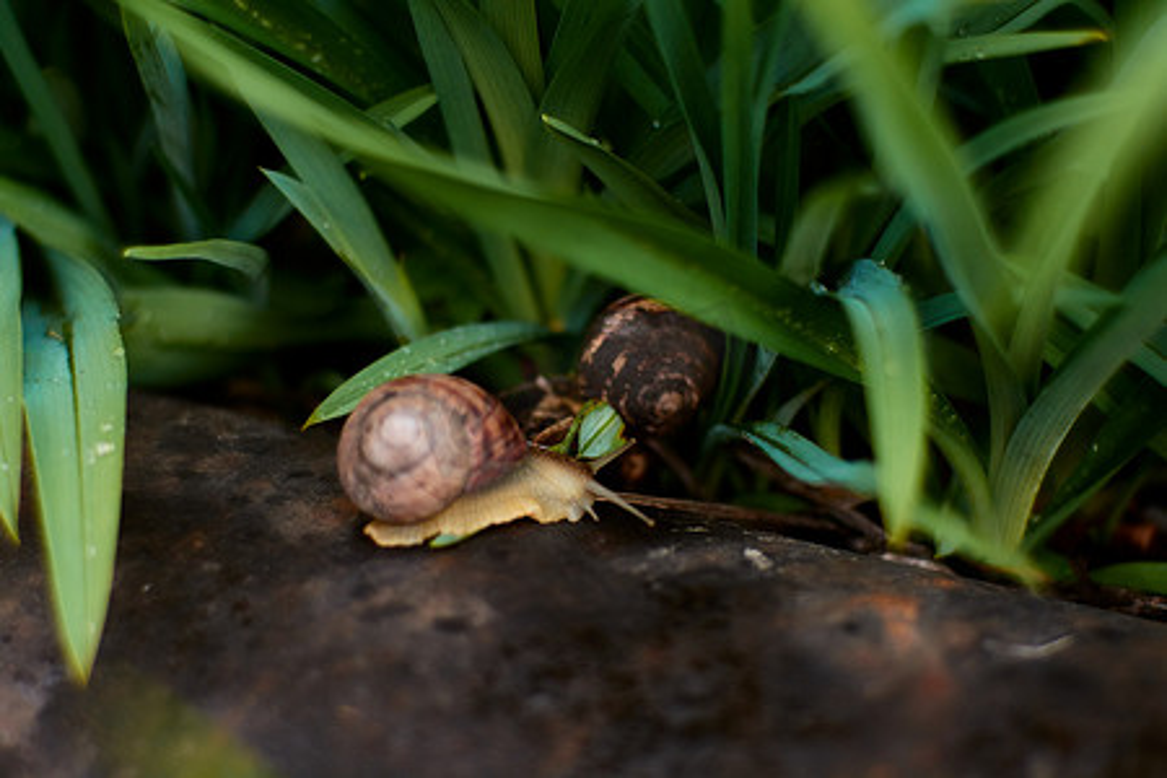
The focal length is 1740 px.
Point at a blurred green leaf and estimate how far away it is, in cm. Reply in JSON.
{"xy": [76, 447], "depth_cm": 29.2}
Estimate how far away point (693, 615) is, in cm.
28.0
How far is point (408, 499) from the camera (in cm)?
29.9
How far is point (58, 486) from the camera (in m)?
0.28
